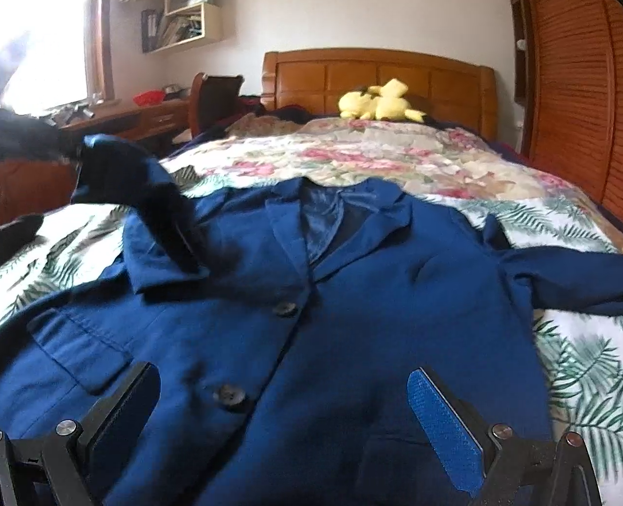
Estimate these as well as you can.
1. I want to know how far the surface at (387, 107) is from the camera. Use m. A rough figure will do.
1.4
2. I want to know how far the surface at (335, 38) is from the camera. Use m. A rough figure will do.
1.6
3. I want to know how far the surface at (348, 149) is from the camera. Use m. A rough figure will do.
1.1
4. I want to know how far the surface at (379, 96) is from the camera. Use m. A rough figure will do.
1.5
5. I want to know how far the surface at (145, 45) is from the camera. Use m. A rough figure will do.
1.6
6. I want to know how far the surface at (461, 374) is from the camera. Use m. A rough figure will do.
0.2
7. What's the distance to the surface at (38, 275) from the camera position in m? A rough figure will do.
0.3
